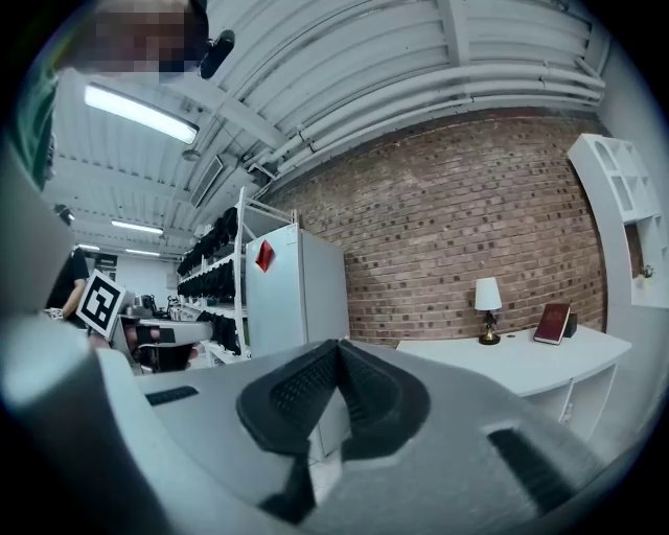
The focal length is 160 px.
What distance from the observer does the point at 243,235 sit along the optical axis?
47.04 inches

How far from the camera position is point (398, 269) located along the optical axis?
1093mm

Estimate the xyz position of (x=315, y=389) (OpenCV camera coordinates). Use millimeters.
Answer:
(-12, 74, 78)

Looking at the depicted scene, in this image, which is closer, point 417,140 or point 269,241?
point 269,241

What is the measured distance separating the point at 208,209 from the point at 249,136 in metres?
1.616

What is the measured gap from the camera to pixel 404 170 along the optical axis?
112.8 centimetres

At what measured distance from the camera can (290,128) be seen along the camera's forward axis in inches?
57.12

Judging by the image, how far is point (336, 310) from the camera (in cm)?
103.8

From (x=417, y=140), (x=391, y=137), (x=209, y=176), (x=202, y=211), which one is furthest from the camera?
(x=202, y=211)

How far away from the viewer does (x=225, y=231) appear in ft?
3.792

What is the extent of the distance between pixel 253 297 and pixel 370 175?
1.362 metres

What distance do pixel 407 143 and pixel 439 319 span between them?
144.6cm

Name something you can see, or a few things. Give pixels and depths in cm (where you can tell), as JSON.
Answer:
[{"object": "lamp", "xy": [487, 297]}, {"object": "fridge", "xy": [297, 293], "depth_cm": 76.1}, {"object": "desk", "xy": [523, 366]}]

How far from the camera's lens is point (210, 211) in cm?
240.8

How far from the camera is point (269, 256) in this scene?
87.4 centimetres

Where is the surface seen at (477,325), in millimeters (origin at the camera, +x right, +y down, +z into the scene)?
(909, 400, 768)

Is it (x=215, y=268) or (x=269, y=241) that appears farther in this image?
(x=215, y=268)

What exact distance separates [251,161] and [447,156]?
2087 mm
